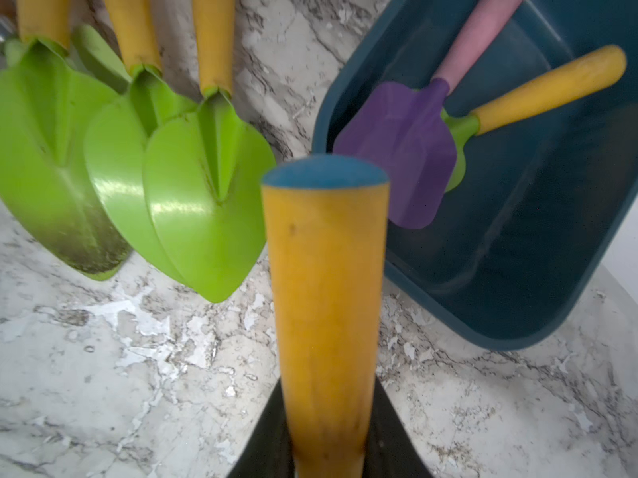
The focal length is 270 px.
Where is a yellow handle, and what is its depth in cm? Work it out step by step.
Position in the image: (593, 72)
Edges: (542, 75), (557, 107)
Apparent size = √((557 − 542)² + (107 − 75)²) = 35 px
Physical size ≈ 2.2 cm
Depth = focal length × physical size / apparent size = 270 × 2.2 / 35 = 17.0 cm
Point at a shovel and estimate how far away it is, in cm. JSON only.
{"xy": [208, 155], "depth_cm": 14.2}
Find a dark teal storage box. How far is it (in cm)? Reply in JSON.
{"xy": [498, 267], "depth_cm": 18.7}
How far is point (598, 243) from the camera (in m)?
0.145
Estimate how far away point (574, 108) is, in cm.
21.3
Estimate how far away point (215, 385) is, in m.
0.170
